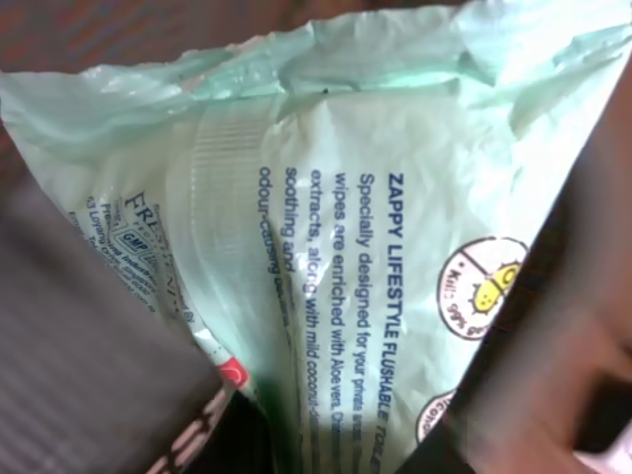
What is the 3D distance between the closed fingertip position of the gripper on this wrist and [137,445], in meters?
0.319

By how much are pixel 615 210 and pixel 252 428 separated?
1.705ft

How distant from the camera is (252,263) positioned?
0.259ft

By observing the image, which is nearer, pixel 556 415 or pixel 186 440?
pixel 186 440

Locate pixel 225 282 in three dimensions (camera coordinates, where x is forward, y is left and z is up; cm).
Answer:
(8.1, 1.7, -0.9)

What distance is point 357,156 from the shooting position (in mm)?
74

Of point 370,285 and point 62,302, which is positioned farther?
point 62,302

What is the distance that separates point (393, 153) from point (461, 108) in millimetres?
15

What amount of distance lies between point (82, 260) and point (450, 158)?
33.5 centimetres

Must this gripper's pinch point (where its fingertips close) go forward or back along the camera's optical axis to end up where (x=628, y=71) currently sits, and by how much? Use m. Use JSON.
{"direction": "forward", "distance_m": 0.261}

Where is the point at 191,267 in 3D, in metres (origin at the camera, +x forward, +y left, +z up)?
(0.081, 0.023, -0.006)

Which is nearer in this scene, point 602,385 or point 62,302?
point 62,302

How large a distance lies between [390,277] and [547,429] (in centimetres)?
57.5

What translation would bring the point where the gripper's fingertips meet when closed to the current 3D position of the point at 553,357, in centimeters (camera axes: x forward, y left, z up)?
(43.9, -30.2, -11.9)

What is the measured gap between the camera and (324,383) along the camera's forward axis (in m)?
0.078

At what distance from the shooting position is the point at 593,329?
0.557 metres

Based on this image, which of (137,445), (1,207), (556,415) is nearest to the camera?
(1,207)

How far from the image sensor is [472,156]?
0.240ft

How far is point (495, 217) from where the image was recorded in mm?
74

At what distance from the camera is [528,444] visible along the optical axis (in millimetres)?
514

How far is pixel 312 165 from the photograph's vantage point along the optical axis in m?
0.073

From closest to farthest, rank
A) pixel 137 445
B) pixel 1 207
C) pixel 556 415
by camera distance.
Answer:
pixel 1 207
pixel 137 445
pixel 556 415

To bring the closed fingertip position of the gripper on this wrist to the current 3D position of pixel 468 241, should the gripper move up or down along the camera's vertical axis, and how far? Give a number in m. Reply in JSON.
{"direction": "up", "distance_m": 0.033}

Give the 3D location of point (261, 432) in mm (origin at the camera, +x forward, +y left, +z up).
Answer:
(65, 8, -30)

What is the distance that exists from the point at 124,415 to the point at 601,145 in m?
0.504

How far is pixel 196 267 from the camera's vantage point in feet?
0.265

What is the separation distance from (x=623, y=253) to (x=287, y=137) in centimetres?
55.1
